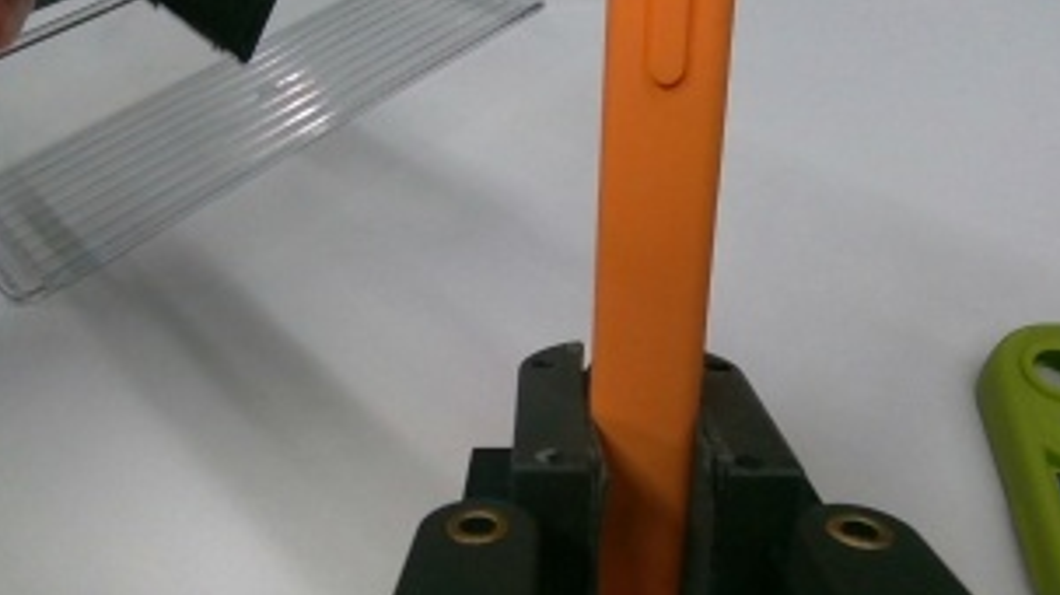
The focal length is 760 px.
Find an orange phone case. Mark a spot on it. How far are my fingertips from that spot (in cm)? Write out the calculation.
Where the fingertips would meet: at (608, 408), depth ≈ 11.2 cm
Orange phone case: at (666, 323), depth ≈ 8.1 cm
Forward = object depth − fingertip depth = 8.1 − 11.2 = -3.1 cm
Right of the fingertips ≈ 0.4 cm
Down from the fingertips ≈ -1.1 cm
Straight-line distance = √(forward² + right² + down²) = √((-3.1)² + 0.4² + (-1.1)²) = 3.3 cm
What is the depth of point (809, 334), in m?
0.194
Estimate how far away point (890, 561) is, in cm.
6.5
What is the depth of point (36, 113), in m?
0.341
